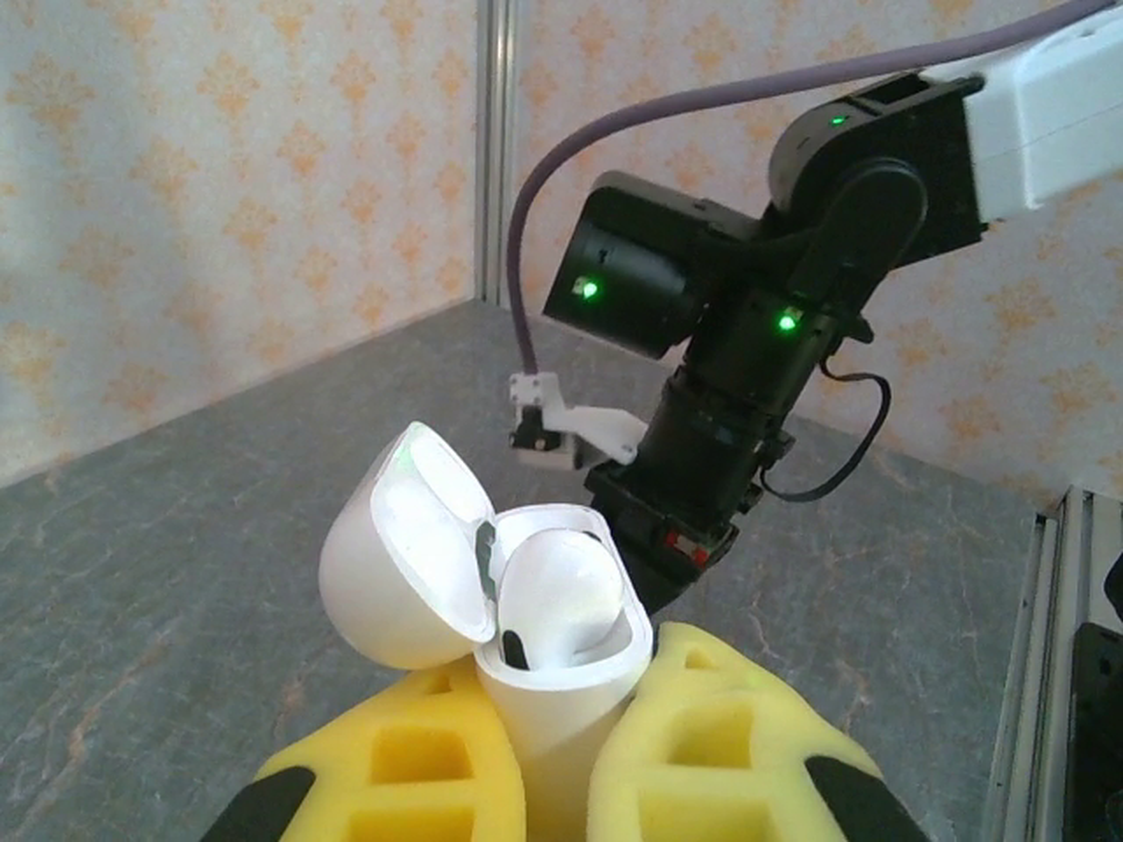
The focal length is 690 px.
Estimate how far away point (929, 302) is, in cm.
67.2
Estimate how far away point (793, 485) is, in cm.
64.2
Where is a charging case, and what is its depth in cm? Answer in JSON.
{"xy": [418, 544], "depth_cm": 7.4}
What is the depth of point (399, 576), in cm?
6.7
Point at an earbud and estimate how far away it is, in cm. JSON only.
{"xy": [558, 583], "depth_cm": 7.8}
